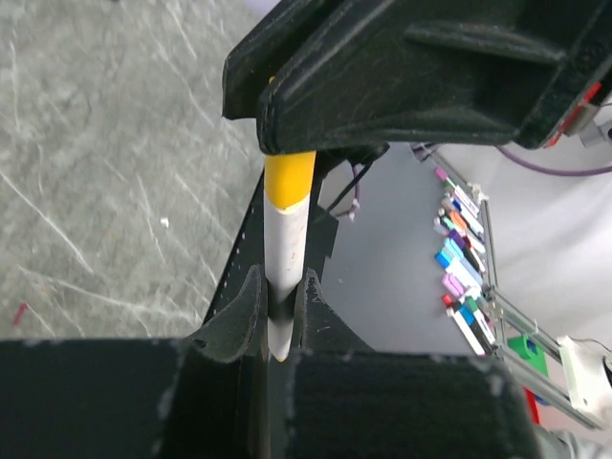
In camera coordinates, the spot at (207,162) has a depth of 0.424 m.
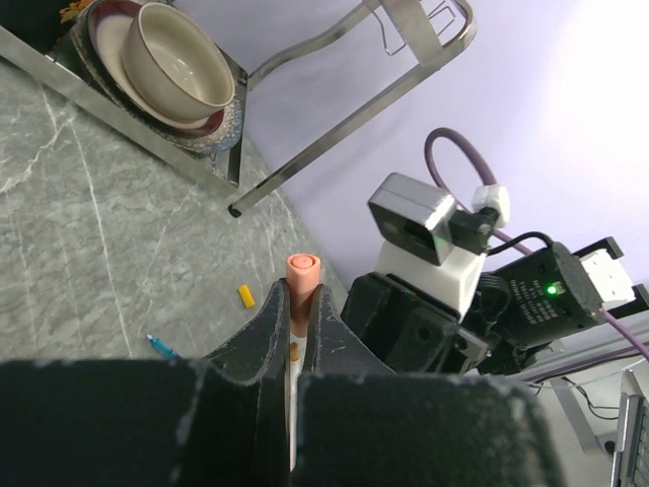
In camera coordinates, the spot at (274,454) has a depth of 0.067 m.
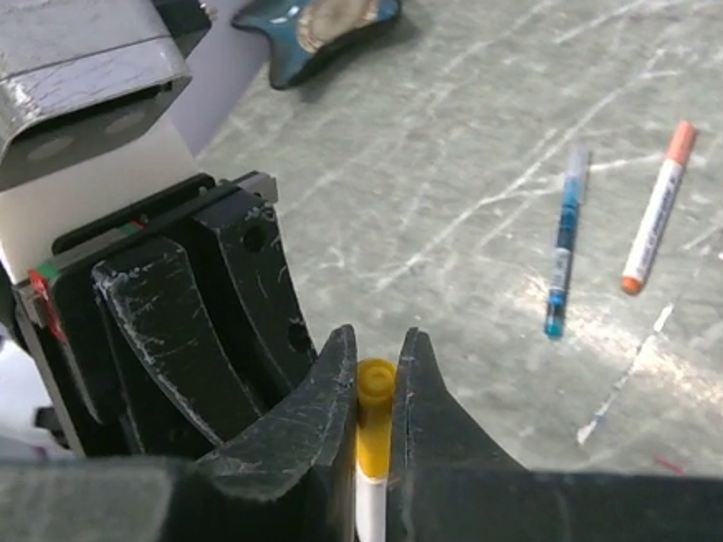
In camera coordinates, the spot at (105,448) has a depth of 0.196 m.
